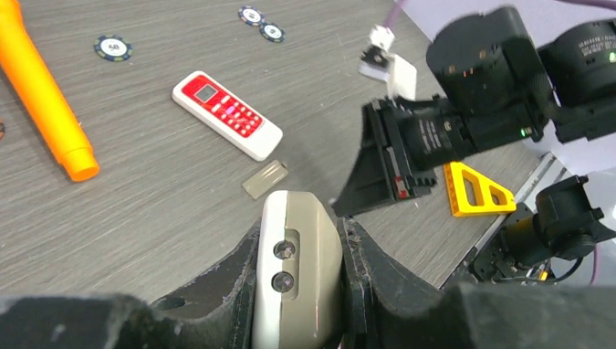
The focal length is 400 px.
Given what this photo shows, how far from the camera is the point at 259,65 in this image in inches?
21.94

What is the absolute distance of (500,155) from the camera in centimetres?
70.1

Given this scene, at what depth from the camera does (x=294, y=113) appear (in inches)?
21.18

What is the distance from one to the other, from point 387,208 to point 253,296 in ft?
1.509

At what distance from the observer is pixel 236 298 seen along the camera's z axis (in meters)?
0.078

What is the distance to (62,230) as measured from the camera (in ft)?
1.145

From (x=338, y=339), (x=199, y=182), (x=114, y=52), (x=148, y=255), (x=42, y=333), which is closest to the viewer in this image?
(x=42, y=333)

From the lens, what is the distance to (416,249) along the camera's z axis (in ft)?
1.664

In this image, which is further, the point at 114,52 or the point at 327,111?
the point at 327,111

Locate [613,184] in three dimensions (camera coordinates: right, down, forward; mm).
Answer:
(352, 11, 440)

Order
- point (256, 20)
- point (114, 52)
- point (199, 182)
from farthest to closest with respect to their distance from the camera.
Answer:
point (256, 20) → point (114, 52) → point (199, 182)

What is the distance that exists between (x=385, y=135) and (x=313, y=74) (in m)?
0.264

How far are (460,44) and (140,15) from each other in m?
0.414

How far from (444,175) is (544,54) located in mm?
325

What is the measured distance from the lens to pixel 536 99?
29.6 cm

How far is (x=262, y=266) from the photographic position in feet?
0.308

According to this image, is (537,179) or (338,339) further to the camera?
(537,179)

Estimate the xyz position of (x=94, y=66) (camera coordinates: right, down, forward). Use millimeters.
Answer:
(-239, -121, 446)

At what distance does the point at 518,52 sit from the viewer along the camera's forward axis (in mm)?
265

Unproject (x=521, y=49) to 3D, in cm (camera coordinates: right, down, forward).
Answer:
(14.5, -8.5, 26.3)

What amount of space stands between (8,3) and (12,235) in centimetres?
23.3

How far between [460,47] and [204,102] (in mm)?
295

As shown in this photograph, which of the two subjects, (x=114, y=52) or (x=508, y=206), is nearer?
(x=114, y=52)
